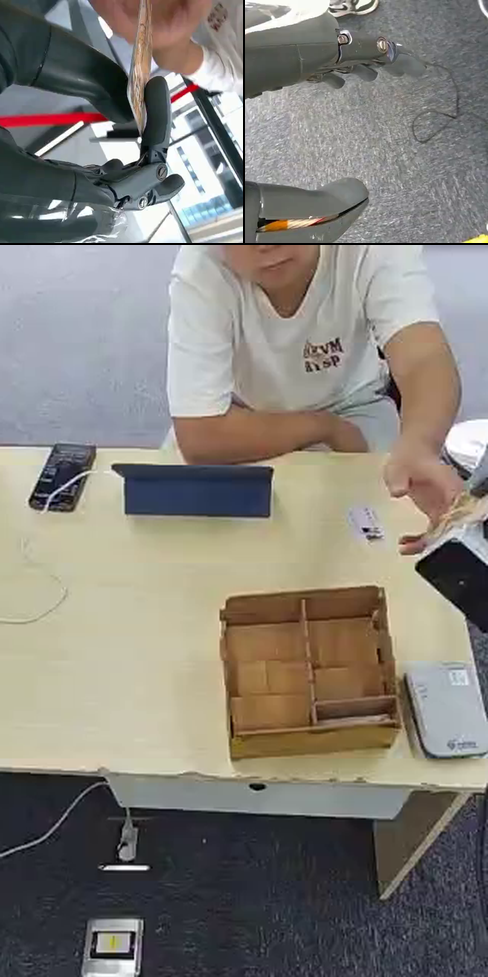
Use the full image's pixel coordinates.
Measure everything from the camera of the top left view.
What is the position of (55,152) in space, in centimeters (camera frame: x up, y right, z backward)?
(-50.9, -108.2, -376.3)

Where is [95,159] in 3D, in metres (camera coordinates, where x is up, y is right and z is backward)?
(-0.584, -0.388, -3.401)

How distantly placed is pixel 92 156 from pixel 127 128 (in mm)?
2267

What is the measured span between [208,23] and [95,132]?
2.865 meters

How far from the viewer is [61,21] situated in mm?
1593

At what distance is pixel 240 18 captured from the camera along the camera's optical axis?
656 millimetres

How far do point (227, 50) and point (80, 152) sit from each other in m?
3.090

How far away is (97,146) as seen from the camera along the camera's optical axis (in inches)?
133.29

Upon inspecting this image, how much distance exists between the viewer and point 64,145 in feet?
12.082

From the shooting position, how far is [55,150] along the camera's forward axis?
3.763 meters

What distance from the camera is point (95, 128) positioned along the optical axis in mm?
3505

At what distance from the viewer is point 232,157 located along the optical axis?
9.753 ft

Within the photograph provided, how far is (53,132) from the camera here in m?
3.784
